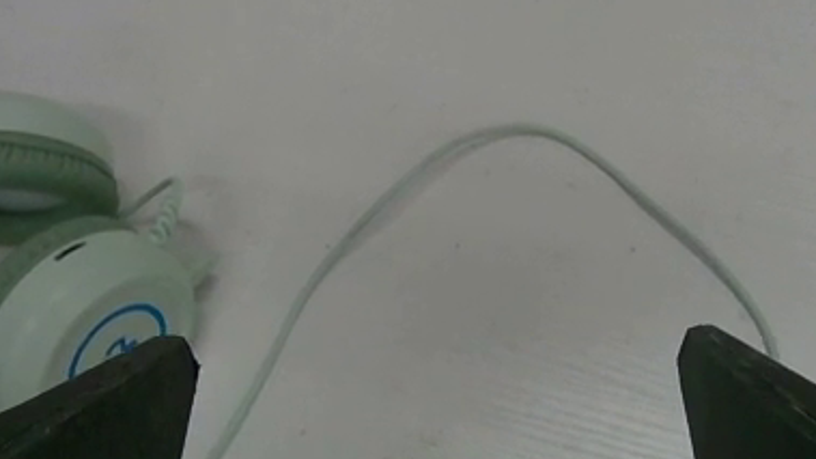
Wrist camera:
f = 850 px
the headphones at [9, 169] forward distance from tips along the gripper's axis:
7.2 inches.
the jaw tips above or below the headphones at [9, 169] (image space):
Below.
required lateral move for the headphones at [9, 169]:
Left.
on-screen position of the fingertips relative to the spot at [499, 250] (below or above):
Below.
